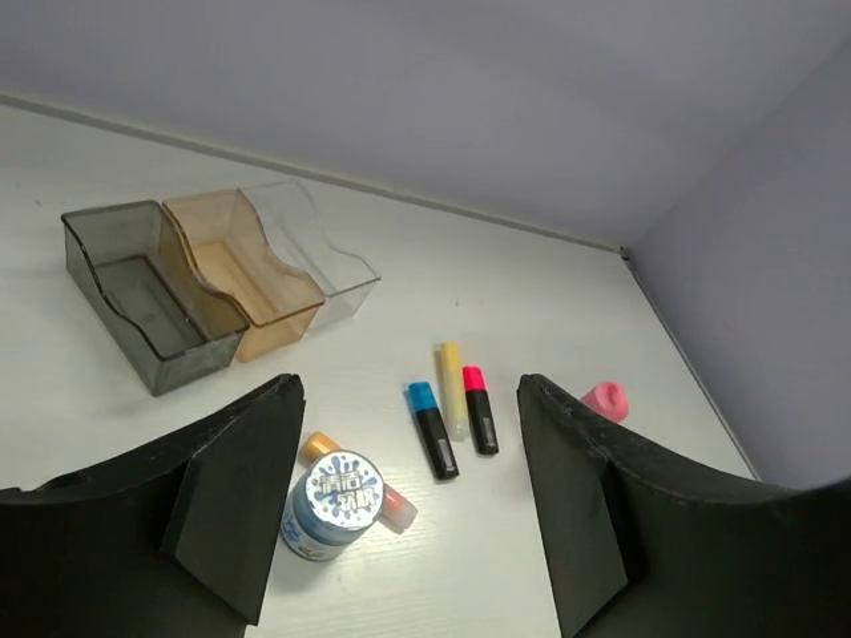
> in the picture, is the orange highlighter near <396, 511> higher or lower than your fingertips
In the picture, the orange highlighter near <396, 511> appears lower than the fingertips.
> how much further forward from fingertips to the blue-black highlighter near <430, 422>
The forward distance from the fingertips along the gripper's pointing direction to the blue-black highlighter near <430, 422> is 17.8 centimeters.
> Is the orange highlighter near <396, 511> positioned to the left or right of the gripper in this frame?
The side of the gripper that the orange highlighter near <396, 511> is on is the left.
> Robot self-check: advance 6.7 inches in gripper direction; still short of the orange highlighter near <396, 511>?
Nope.
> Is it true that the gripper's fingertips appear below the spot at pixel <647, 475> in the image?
Nope.
